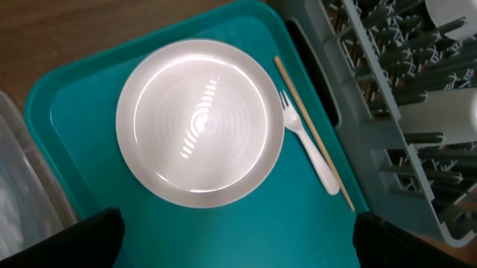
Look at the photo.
<question>Tell me if the white plate at [199, 117] is wider than 300 millimetres.</question>
<answer>no</answer>
<question>Compute the depth of the thin wooden stick at [277, 59] in camera coordinates. A rough figure will do. Tell me briefly.</question>
<answer>About 311 millimetres.</answer>
